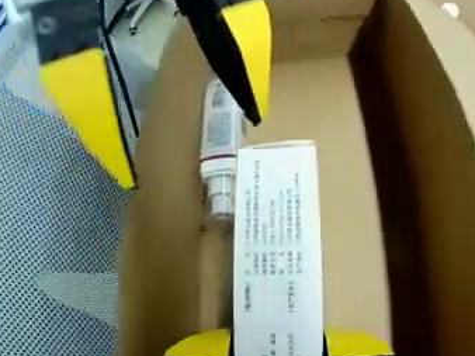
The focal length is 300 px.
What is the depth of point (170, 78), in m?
0.162
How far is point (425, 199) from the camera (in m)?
0.161
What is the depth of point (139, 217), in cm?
12.6
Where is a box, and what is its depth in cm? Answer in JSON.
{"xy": [467, 246], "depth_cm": 11.6}
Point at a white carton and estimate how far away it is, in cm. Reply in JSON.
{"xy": [277, 332], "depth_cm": 8.5}
